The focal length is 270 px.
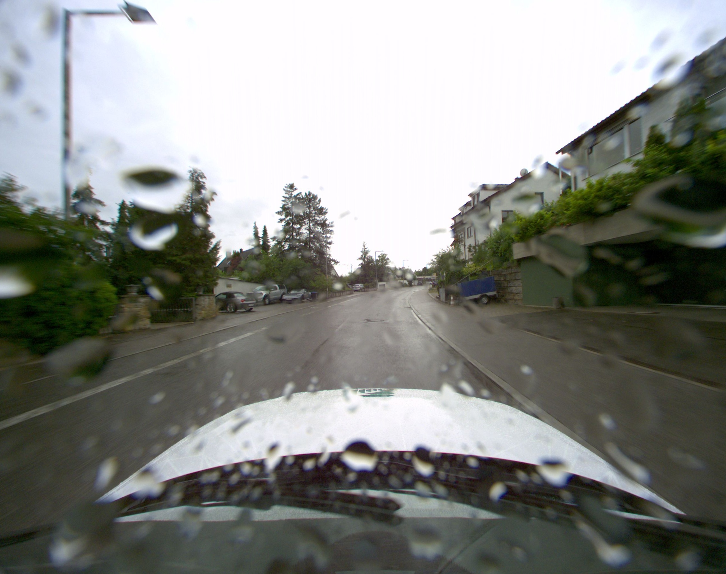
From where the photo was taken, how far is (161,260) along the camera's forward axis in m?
13.6

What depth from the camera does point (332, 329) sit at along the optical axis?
992cm

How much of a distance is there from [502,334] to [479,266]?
15286 millimetres

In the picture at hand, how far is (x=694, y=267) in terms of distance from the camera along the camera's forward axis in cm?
934

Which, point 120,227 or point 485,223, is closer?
point 120,227

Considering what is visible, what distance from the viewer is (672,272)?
10.0m

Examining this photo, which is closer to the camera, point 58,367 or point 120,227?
point 58,367

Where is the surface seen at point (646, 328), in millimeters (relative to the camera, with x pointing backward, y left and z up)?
(-6565, -6729, -1035)

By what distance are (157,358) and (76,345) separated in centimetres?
221

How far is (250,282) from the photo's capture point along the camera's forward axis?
96.2ft

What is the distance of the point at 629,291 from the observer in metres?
11.0

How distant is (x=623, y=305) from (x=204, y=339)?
1552 cm

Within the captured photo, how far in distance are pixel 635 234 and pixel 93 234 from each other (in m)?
14.8

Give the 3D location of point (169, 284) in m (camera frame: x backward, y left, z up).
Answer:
(-13.38, 9.81, 0.05)

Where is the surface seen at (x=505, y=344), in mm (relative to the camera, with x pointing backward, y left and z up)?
(-6608, -3354, -1428)

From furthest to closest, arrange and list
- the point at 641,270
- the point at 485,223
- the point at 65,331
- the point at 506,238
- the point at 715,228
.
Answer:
the point at 485,223, the point at 506,238, the point at 641,270, the point at 715,228, the point at 65,331

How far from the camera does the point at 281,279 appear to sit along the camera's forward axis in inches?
1133

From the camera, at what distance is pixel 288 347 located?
6965mm

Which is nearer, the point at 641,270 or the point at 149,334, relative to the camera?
the point at 149,334

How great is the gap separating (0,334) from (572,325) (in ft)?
42.9

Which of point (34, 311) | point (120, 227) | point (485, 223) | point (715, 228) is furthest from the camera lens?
point (485, 223)

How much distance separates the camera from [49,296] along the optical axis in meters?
5.43

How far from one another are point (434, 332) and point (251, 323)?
25.7 feet
